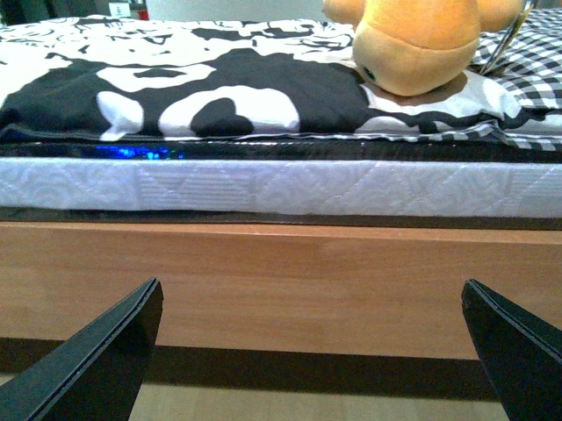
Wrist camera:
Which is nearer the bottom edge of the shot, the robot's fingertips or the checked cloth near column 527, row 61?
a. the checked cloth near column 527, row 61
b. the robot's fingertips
b. the robot's fingertips
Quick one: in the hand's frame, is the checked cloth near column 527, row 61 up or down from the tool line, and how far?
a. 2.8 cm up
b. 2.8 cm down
a. 2.8 cm up
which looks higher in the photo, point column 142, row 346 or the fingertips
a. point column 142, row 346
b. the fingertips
b. the fingertips
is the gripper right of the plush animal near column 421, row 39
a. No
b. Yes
a. No
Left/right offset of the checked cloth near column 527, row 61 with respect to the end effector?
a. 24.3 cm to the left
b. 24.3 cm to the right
b. 24.3 cm to the right
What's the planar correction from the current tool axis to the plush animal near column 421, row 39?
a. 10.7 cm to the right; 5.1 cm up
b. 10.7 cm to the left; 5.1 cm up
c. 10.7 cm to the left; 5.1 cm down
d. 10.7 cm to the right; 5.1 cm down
a. 10.7 cm to the right; 5.1 cm up
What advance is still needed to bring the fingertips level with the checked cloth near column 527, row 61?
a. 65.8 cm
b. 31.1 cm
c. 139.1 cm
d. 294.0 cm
b. 31.1 cm
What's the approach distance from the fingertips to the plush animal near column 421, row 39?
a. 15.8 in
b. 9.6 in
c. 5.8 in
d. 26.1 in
b. 9.6 in
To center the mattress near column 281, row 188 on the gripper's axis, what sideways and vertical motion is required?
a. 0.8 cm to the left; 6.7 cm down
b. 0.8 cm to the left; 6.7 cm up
a. 0.8 cm to the left; 6.7 cm down
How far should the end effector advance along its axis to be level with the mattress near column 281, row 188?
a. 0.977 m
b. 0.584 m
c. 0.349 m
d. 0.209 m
d. 0.209 m
